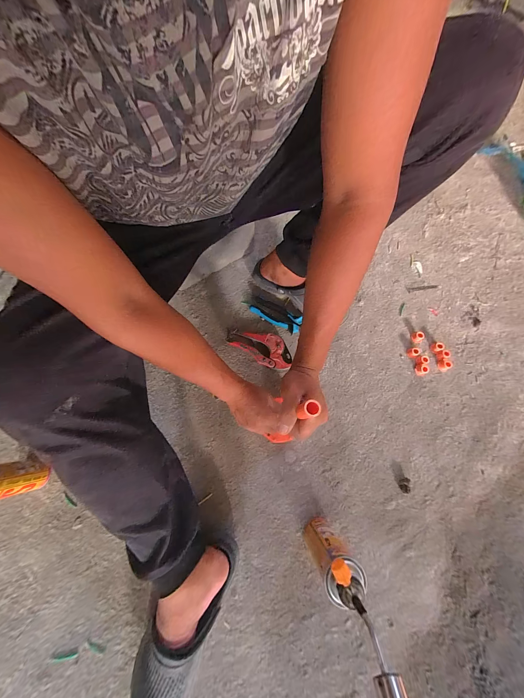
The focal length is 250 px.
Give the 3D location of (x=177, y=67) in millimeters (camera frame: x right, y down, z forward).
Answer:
(-58, -192, 167)

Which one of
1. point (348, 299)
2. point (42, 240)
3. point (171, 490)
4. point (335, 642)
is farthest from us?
point (335, 642)

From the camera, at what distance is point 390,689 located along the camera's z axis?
10.17 inches

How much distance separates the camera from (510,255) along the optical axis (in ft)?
2.624

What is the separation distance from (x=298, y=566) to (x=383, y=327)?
617 millimetres

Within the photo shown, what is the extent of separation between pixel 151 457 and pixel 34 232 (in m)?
0.351

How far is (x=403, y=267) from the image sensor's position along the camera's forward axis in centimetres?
76.9

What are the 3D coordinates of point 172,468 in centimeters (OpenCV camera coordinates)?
(-16.5, 22.0, 45.2)

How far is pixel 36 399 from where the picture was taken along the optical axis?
0.307m

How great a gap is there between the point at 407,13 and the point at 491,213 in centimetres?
100.7

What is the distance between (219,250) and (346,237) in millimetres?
463

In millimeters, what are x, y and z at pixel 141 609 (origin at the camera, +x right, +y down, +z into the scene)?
(-241, 521, 490)

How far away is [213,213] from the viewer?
0.317 meters

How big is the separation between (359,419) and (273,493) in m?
0.273

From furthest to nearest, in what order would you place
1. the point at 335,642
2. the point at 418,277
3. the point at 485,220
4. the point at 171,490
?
the point at 485,220 → the point at 418,277 → the point at 335,642 → the point at 171,490

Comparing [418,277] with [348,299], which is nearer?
[348,299]

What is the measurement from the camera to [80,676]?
458 mm

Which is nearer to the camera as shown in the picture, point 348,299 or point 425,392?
point 348,299

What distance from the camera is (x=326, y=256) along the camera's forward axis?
1.025ft

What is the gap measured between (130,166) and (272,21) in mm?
152

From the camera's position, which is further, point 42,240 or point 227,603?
point 227,603

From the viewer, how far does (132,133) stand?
0.612 feet

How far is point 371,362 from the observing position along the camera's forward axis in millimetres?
666
